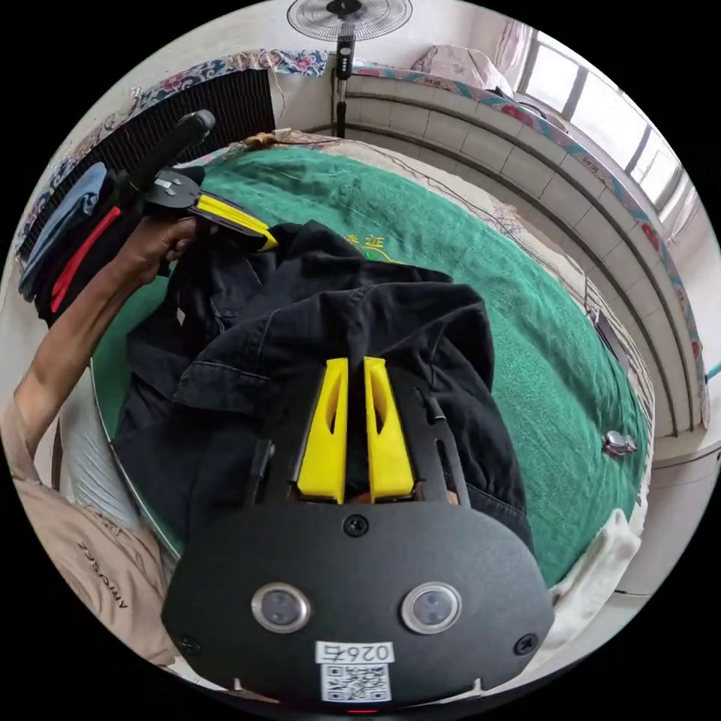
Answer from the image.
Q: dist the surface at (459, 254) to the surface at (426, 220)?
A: 9.2 centimeters
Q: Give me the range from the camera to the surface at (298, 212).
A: 32.3 centimeters
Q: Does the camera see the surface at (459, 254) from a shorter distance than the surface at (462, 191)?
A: Yes
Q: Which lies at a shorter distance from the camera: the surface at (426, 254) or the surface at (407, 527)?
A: The surface at (407, 527)
